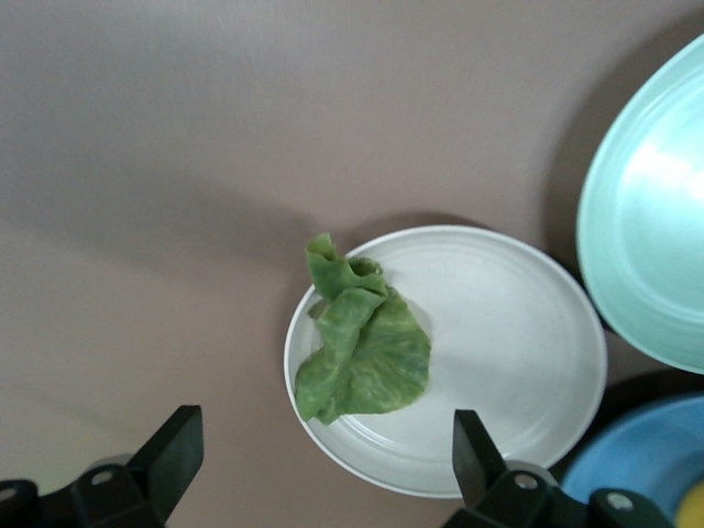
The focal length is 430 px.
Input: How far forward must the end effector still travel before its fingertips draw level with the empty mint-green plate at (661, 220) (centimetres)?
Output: 8.0cm.
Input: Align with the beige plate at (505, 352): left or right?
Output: Right.
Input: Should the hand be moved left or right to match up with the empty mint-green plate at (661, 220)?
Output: Right.
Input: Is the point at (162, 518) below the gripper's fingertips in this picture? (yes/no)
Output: Yes.
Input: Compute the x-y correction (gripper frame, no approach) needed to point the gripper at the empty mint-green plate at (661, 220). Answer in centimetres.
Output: 18.2cm to the right; 8.3cm up.
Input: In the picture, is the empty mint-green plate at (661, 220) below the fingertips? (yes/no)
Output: No.
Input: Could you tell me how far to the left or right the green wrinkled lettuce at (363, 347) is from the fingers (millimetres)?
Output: 15mm to the right.
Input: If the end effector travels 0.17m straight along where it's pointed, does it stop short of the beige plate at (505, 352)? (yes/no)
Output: No.
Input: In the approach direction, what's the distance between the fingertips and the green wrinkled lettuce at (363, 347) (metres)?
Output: 0.117m.
